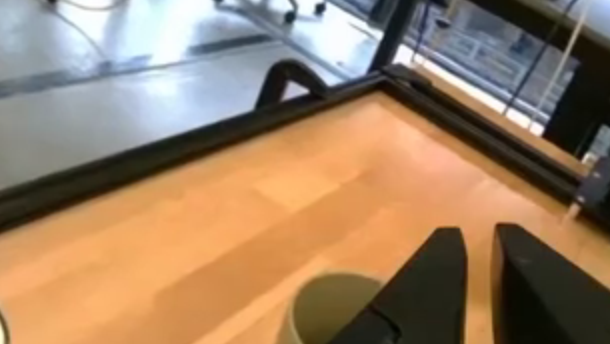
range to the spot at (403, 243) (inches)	23.9
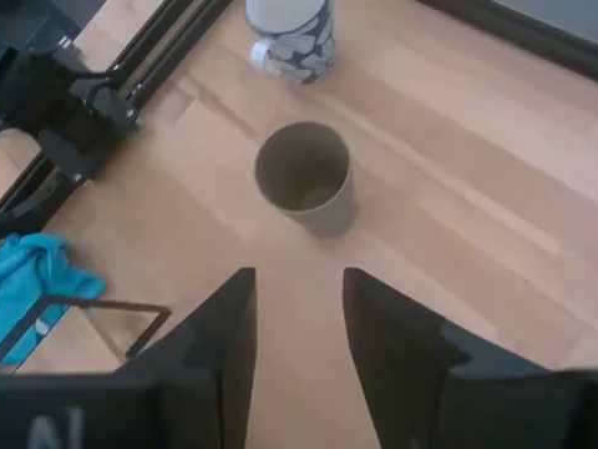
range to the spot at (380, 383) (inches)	3.2
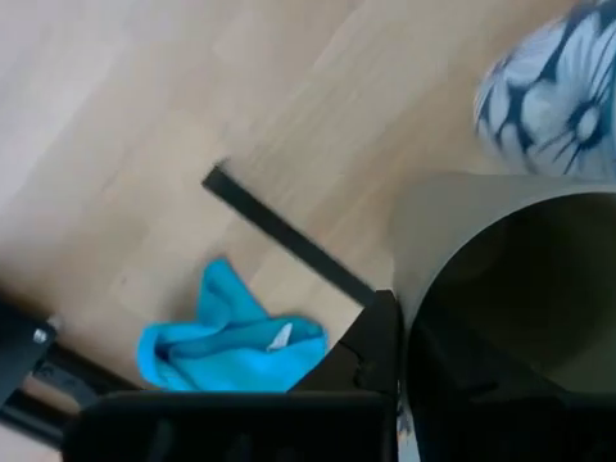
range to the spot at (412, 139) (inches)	8.7
